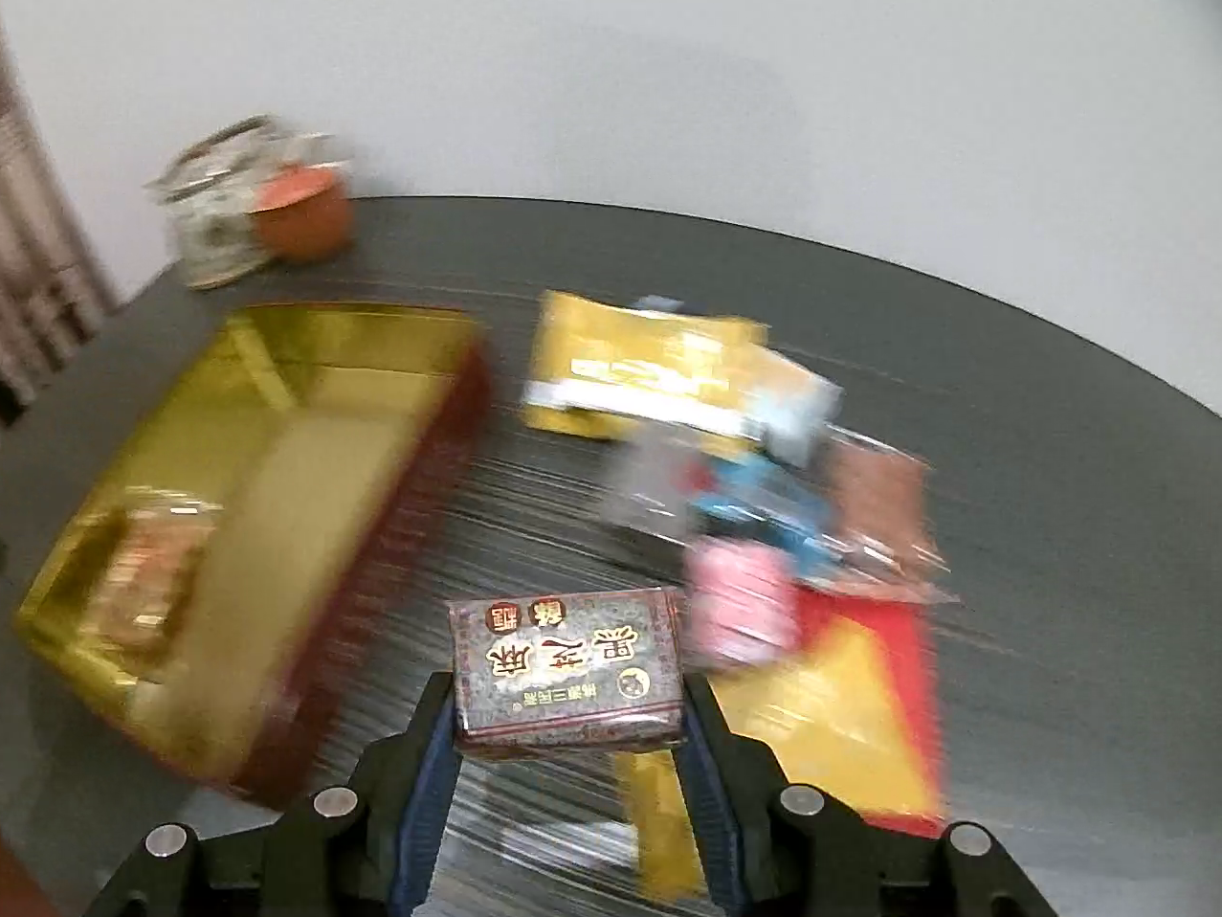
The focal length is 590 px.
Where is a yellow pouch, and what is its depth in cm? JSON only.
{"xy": [819, 703], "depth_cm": 17.1}
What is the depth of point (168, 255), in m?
0.66
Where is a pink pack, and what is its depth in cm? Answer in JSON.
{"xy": [738, 597], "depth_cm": 20.0}
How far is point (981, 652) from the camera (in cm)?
20.1
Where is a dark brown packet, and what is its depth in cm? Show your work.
Position in the image: (567, 666)
Edges: (453, 680), (680, 667)
Apparent span = √((680 - 453)² + (680 - 667)²) = 227 px
Physical span ≈ 4.2 cm
Depth = focal length · physical span / apparent span = 590 · 4.2 / 227 = 10.9 cm
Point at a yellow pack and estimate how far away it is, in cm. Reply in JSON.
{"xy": [628, 377], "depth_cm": 26.4}
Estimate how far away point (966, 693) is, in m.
0.19
